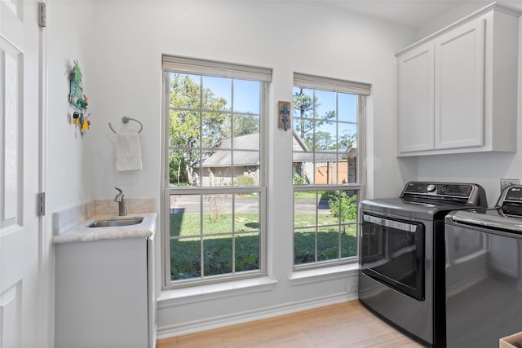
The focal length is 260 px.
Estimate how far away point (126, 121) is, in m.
1.898
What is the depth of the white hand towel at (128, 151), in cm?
185.5
